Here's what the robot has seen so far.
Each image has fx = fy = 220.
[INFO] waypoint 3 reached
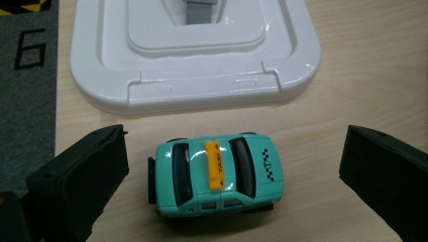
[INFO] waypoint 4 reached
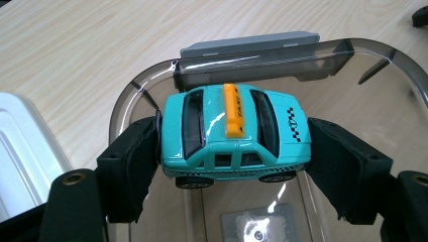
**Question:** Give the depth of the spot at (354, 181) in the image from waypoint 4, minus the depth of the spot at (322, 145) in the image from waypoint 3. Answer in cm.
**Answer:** -6.7cm

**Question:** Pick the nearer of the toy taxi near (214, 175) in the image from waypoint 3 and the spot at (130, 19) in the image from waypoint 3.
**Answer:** The toy taxi near (214, 175) in the image from waypoint 3

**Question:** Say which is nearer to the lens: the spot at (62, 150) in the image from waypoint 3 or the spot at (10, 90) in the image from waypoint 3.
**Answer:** The spot at (62, 150) in the image from waypoint 3

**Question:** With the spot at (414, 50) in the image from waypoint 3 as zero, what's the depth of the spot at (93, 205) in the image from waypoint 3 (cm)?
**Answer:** -10.1cm

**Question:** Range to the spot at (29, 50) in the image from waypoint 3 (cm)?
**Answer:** 92.2cm

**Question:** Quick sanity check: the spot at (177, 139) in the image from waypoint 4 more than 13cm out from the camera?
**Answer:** No

